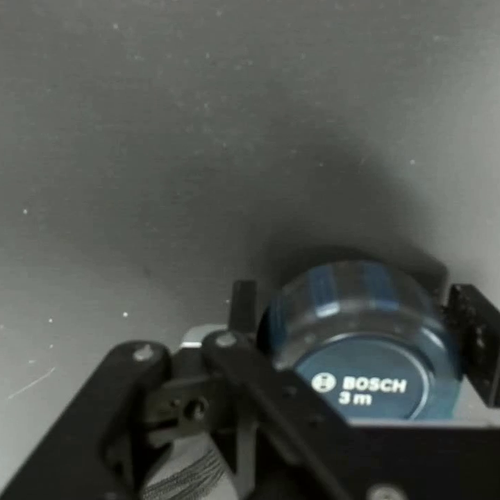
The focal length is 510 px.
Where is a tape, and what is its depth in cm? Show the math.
Pixel: (360, 347)
Edge pixels: (266, 342), (450, 338)
Apparent size = sqrt((450 - 266)**2 + (342 - 338)**2) = 184 px
True size ~ 5.2 cm
Distance = focal length * true size / apparent size = 510 * 5.2 / 184 = 14.4 cm
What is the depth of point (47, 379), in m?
0.204
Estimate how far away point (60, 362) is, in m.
0.200
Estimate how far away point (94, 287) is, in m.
0.187
